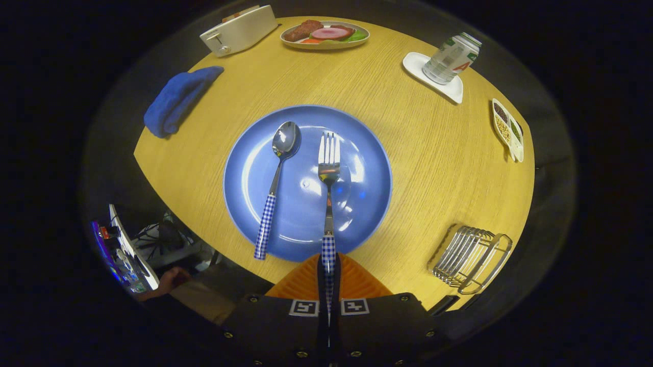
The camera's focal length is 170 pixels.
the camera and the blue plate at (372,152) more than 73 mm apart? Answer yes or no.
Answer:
yes
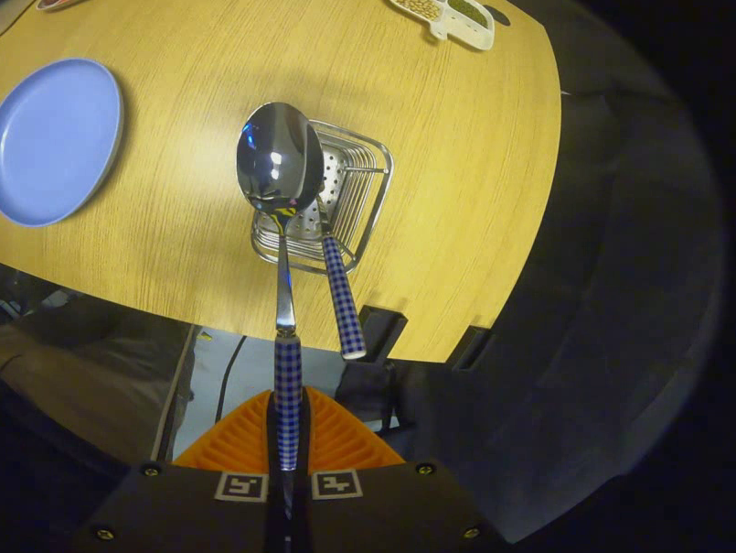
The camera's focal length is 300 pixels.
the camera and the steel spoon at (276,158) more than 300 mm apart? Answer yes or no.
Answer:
no
